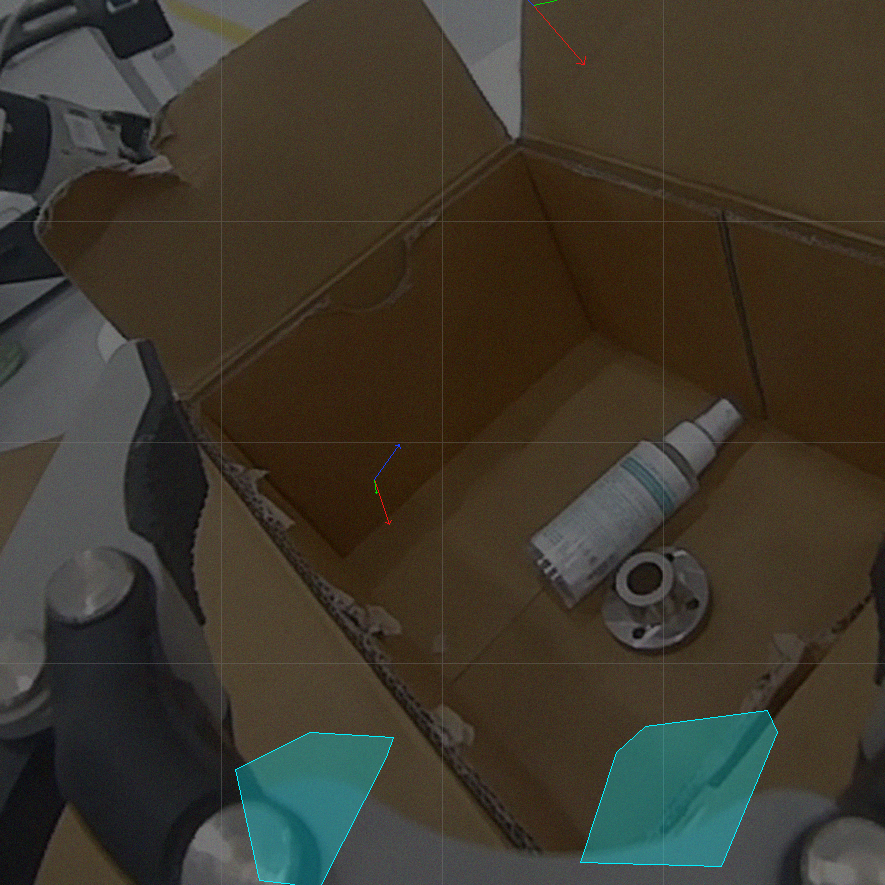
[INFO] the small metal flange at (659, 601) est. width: 5.5 centimetres
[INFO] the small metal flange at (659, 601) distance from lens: 38.7 centimetres
